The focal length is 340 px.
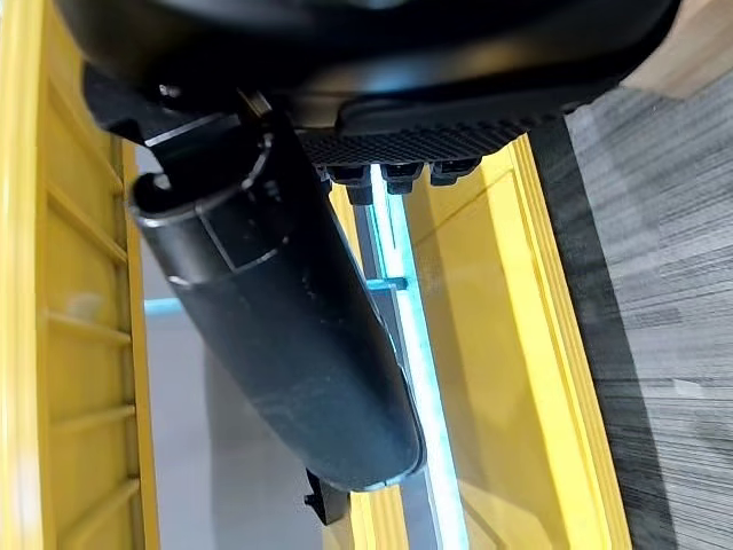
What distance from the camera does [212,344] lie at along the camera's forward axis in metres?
0.065

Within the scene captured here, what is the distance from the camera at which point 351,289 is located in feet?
0.225

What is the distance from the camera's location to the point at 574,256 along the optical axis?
2.503 ft

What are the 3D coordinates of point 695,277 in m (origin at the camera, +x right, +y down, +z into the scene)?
(0.542, -0.007, 0.562)

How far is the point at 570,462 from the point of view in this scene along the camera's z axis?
0.564 meters

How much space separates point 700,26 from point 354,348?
0.620 metres

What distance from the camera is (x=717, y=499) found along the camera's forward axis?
0.535 meters

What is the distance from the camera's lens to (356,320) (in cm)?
7.0

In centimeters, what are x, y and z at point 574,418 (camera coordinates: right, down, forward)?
(33.5, 21.7, 55.2)

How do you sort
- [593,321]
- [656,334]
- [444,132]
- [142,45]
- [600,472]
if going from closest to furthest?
[142,45] → [444,132] → [600,472] → [656,334] → [593,321]

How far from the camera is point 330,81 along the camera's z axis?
0.051m

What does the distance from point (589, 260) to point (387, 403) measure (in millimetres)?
806

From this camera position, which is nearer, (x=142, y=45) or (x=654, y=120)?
(x=142, y=45)

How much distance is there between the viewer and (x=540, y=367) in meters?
0.608

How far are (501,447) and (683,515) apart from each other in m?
0.306

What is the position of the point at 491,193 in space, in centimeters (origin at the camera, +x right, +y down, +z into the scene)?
(25.5, -17.9, 69.2)

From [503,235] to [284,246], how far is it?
67.9 centimetres

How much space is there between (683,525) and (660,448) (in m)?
0.127

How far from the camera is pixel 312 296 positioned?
0.063 m

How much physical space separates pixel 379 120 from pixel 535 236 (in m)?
0.614

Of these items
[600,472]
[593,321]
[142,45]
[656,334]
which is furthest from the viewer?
[593,321]

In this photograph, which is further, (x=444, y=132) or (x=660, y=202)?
(x=660, y=202)

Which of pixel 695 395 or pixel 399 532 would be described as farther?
pixel 695 395
